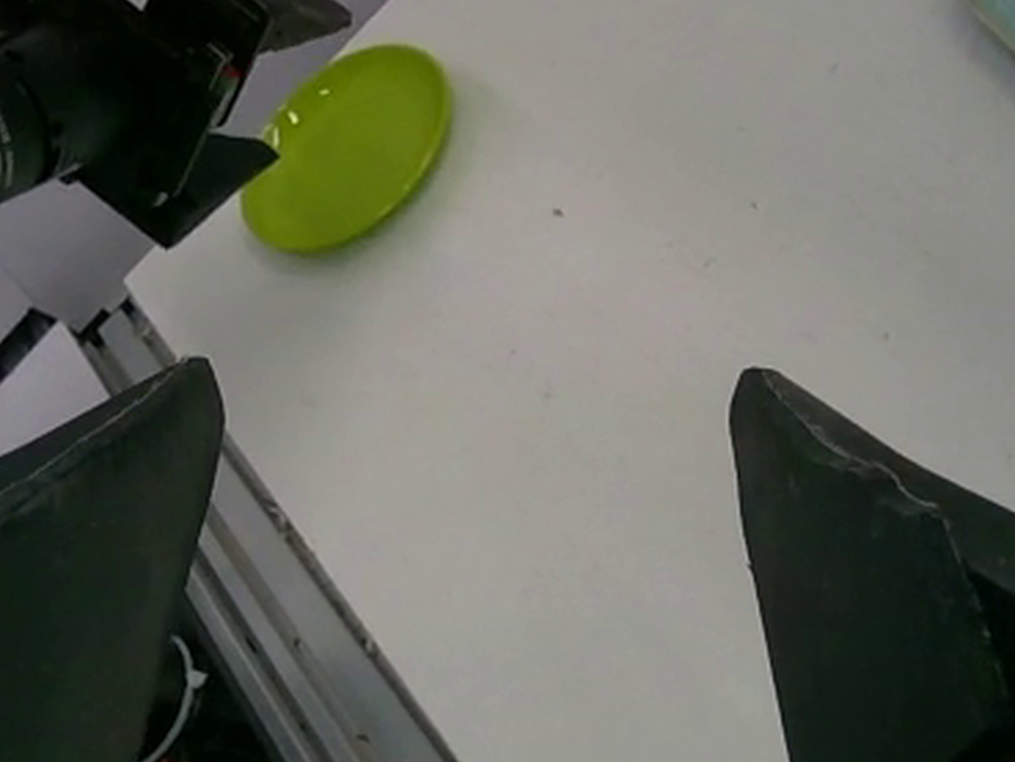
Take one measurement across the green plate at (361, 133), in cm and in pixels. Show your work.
True size ≈ 14.9 cm
Edge pixels: (259, 237), (434, 62)
Size in the image = √((434 − 259)² + (237 − 62)²) = 247 px
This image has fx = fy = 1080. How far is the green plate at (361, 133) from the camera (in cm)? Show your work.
Distance = focal length × true size / size in the image = 1080 × 14.9 / 247 = 65.1 cm
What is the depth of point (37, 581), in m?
0.094
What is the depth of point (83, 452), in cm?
10.7
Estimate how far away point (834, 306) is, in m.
0.458
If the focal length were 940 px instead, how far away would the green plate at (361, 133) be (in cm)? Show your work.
Distance = focal length × true size / size in the image = 940 × 14.9 / 247 = 56.7 cm
